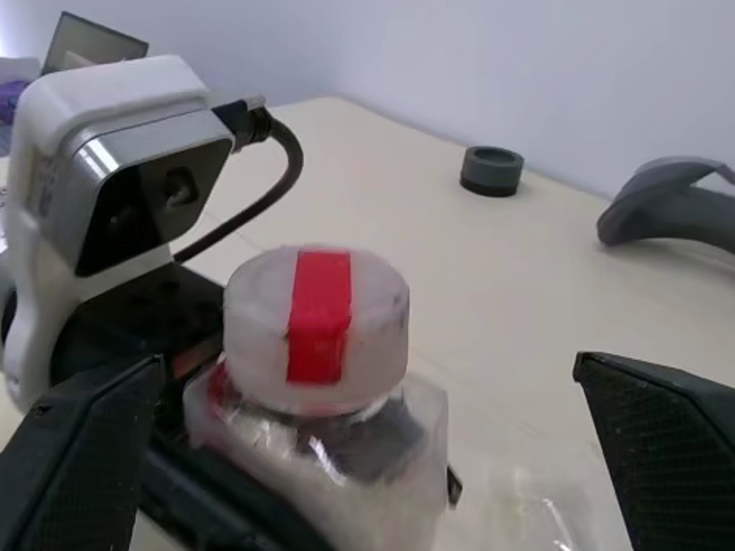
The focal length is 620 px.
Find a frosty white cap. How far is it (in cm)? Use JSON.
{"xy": [313, 315], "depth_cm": 11.1}
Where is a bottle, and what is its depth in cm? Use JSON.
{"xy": [310, 402], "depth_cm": 11.7}
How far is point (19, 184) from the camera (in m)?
0.144
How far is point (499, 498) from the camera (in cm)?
30.8
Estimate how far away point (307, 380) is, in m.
0.115
